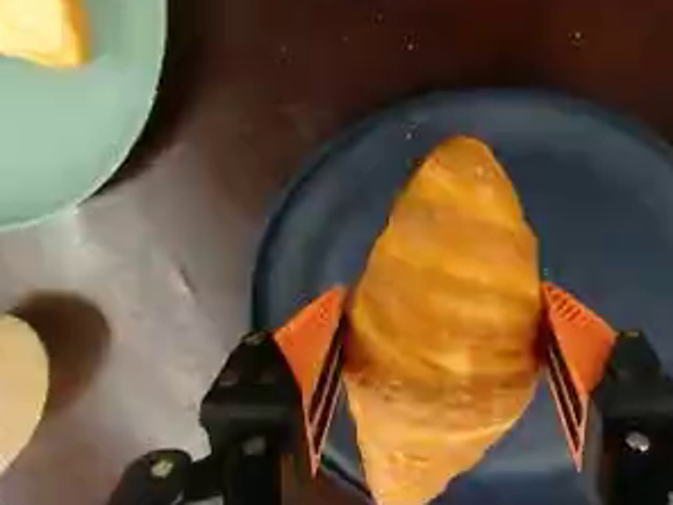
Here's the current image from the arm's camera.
- Compute the depth of point x=10, y=251 in camera coordinates.
- 35.7 centimetres
- Camera-to-point x=253, y=287 range?
- 29.6 centimetres
- farther from camera: point x=571, y=187 or point x=451, y=296?
- point x=571, y=187
- Let me know the depth of point x=408, y=123.
- 24.1 centimetres
